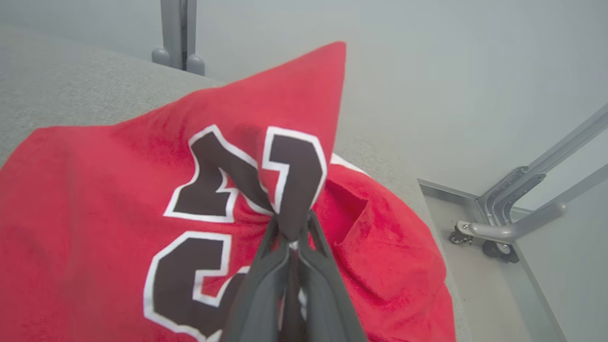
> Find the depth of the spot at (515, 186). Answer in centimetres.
Roughly 80.7 cm.
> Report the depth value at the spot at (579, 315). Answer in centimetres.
Roughly 55.0 cm.
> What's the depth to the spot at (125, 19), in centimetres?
Roughly 55.5 cm.
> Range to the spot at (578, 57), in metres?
Roughly 0.577 m.
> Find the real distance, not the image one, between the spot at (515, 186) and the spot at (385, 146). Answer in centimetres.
Roughly 66.3 cm.
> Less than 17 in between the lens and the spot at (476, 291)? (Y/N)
N.
